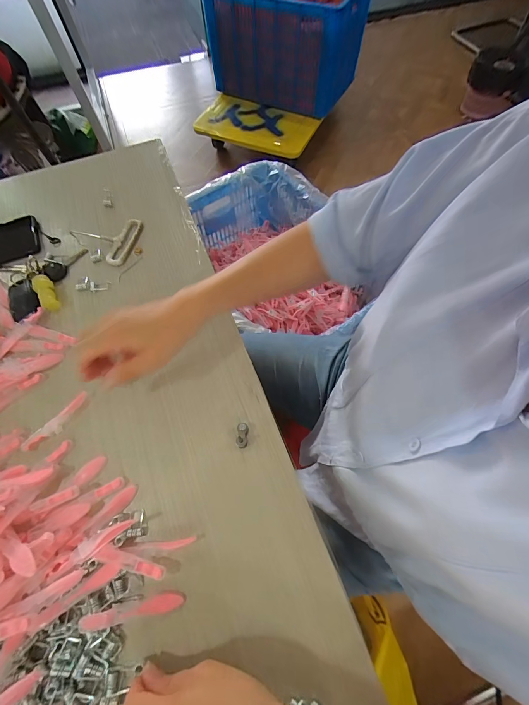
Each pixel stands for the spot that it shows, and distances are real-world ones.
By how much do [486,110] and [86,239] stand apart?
2205mm

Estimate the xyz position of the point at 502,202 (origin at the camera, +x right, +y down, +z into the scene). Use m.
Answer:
(0.156, -0.098, 0.197)

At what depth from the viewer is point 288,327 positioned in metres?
0.828

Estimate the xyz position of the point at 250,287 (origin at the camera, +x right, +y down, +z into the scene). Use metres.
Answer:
(-0.015, -0.072, 0.331)

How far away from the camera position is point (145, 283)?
42.2 cm

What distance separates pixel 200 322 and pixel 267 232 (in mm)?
916

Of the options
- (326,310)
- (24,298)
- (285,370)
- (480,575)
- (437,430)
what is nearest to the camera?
(480,575)

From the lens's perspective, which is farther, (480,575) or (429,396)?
(429,396)

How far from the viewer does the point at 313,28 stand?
1.334 meters

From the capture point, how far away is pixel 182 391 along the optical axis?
339mm

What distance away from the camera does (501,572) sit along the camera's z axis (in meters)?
0.167

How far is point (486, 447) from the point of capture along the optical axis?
0.193m

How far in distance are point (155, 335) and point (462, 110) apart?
88.71 inches

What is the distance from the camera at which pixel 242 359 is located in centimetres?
35.8

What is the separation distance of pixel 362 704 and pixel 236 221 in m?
1.203

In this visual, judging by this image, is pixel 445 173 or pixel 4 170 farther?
pixel 4 170

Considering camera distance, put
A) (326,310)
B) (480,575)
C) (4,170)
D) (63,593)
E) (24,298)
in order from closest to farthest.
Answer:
(480,575) < (63,593) < (24,298) < (326,310) < (4,170)

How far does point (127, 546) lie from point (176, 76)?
9.317 feet

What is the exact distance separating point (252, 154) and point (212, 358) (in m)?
1.860

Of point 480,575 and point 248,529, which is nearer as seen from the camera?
point 480,575

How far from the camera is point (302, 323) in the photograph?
32.49 inches

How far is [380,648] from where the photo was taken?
764 mm

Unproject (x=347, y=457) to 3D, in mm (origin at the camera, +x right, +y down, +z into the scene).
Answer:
(95, 121, 345)
